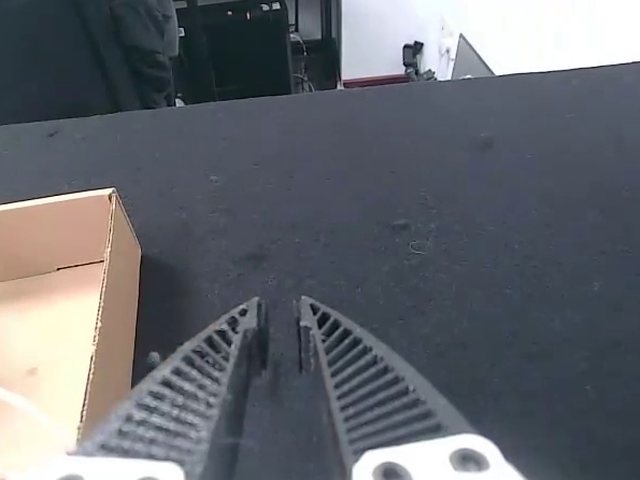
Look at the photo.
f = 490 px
From the camera, how far is the spot at (475,107)?
A) 68.7 centimeters
B) 35.6 centimeters
B)
For this image, is the camera closer to the spot at (85,97) or not, when compared with the box seen at (44,293)?
A) Yes
B) No
B)
Find the depth of the spot at (399,436).
A) 16.4 centimeters
B) 8.7 centimeters
B)
the depth at the spot at (399,226)?
A) 20.0 centimeters
B) 28.4 centimeters
B)
